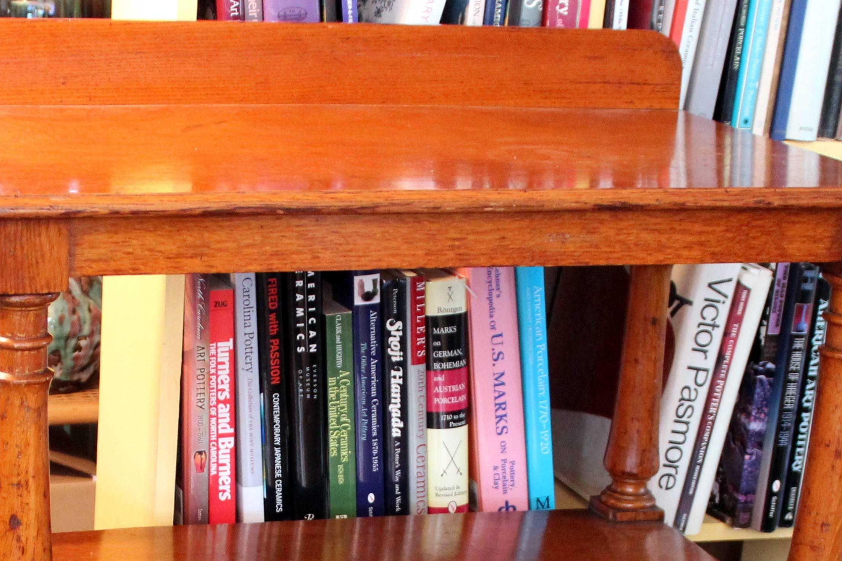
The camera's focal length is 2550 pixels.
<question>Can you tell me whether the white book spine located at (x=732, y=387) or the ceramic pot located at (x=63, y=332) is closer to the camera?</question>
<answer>white book spine</answer>
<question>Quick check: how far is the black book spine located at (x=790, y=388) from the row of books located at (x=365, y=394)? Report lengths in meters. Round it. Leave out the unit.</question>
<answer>0.5</answer>
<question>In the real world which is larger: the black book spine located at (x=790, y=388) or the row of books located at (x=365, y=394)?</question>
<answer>row of books</answer>
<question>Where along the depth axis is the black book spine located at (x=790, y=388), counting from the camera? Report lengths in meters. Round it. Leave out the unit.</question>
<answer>2.6</answer>
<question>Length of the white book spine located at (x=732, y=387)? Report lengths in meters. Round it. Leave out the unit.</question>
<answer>0.3</answer>
